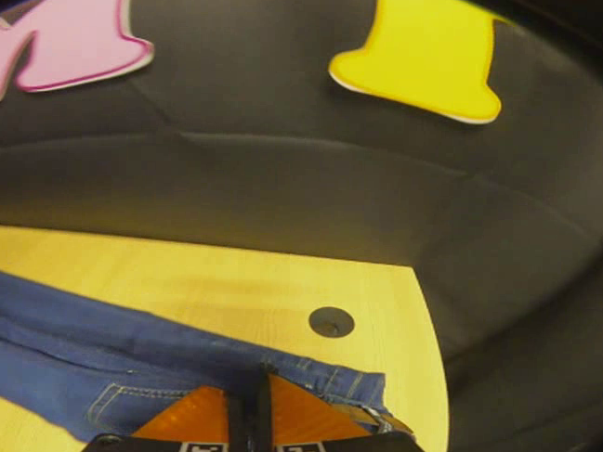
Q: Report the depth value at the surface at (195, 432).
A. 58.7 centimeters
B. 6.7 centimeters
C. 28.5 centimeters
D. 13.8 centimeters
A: B
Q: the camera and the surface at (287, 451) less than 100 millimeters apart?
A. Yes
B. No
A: A
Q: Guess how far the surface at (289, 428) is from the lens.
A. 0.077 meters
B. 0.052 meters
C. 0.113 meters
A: A
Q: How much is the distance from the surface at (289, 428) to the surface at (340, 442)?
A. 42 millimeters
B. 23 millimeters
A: B
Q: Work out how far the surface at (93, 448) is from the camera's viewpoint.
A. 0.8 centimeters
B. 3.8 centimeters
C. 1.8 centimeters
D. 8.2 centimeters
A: B
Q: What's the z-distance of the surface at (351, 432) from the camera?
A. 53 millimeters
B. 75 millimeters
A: B
